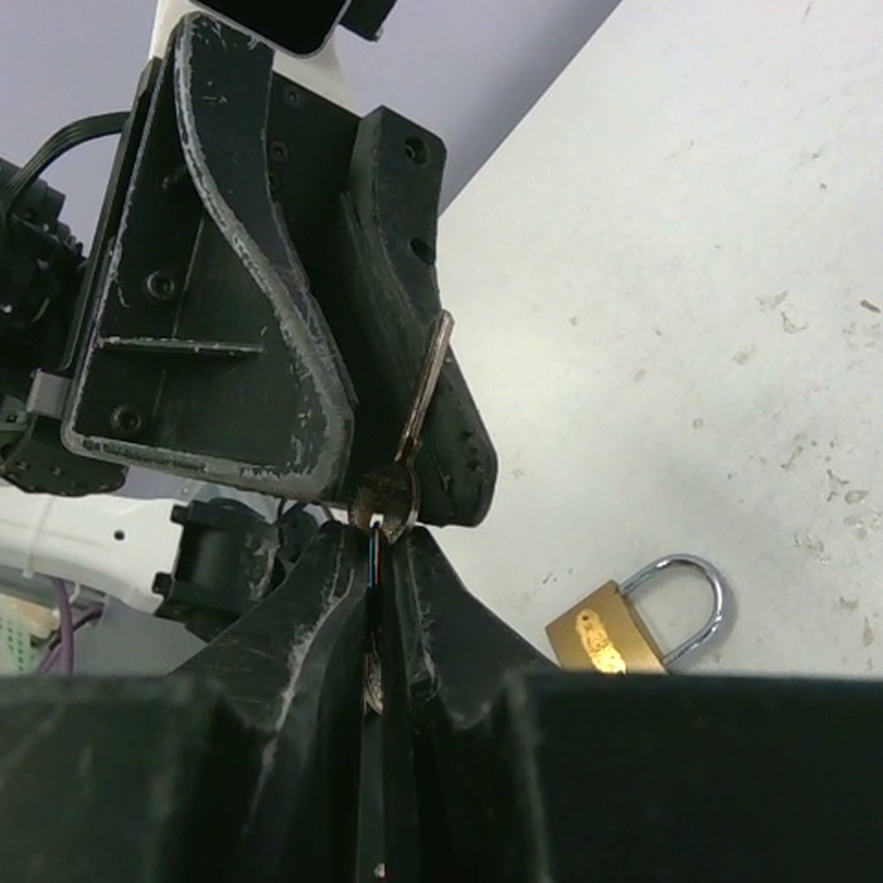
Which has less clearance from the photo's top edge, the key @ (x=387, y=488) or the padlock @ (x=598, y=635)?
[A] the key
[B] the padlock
A
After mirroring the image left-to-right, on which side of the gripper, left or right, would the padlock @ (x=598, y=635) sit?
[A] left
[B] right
A
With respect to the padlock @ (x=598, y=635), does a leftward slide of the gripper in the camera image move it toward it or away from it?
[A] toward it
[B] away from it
B
